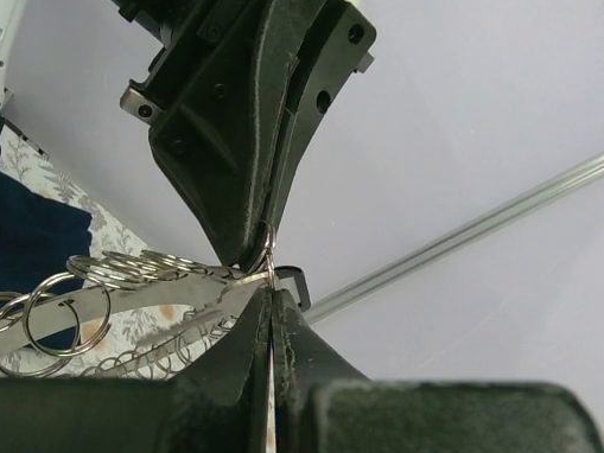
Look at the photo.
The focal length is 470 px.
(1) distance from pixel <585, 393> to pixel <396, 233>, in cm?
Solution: 42.6 cm
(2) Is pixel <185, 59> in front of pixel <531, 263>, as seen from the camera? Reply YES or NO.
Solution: YES
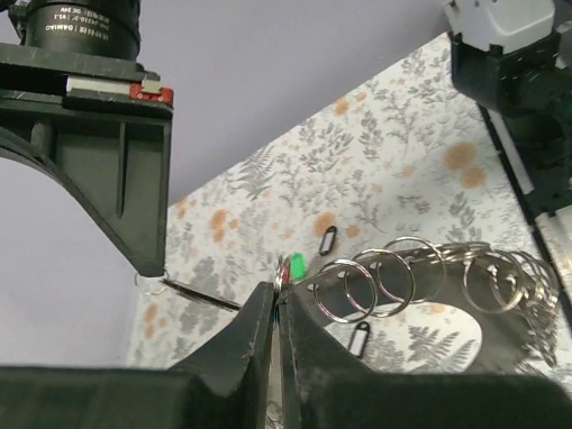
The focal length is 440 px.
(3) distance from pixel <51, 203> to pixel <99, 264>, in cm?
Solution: 14.9 cm
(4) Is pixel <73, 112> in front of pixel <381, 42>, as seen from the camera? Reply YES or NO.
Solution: YES
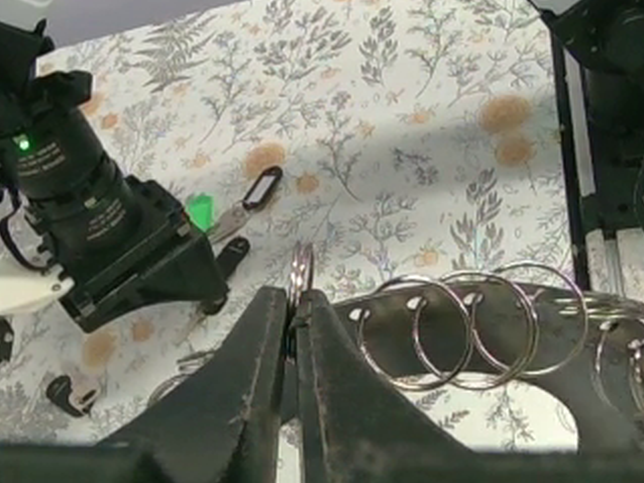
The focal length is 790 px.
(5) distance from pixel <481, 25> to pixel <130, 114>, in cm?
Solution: 35.4 cm
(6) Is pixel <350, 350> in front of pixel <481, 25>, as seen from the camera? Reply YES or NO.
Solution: YES
